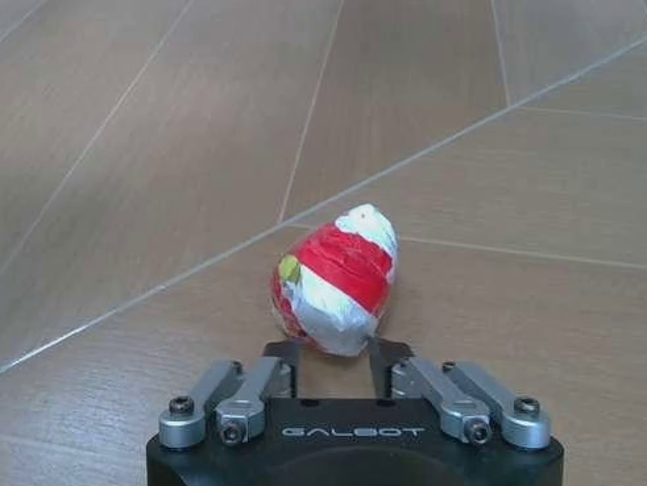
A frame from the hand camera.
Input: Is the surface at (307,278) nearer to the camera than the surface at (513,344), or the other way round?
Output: The surface at (307,278).
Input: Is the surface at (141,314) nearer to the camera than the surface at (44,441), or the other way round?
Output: The surface at (44,441).
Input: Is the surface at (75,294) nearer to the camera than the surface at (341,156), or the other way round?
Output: The surface at (75,294).
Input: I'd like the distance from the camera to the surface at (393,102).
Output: 37.2 cm.
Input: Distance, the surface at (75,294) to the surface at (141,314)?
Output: 3.9 cm.
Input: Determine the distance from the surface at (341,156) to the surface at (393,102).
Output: 7.1 cm.
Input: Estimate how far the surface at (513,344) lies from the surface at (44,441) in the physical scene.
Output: 21.3 cm.
